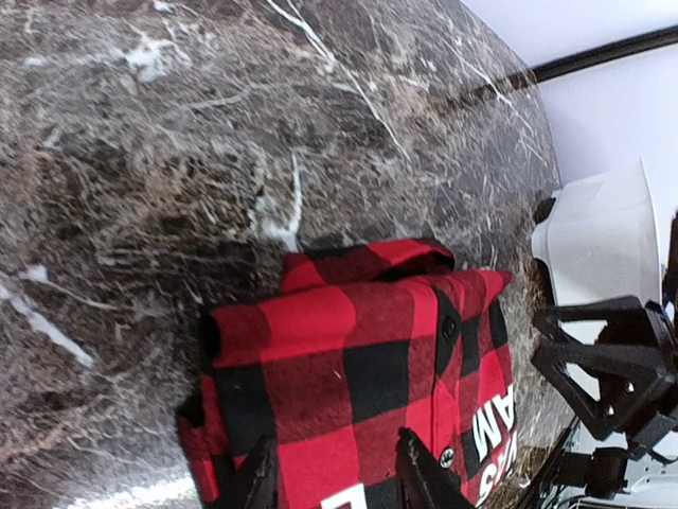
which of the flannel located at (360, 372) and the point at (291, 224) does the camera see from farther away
point at (291, 224)
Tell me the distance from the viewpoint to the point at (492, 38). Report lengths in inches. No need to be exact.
18
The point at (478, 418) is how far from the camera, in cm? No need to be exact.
22
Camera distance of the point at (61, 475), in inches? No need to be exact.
4
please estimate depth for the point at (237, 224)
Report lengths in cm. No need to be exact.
17
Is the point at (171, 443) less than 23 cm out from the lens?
Yes.
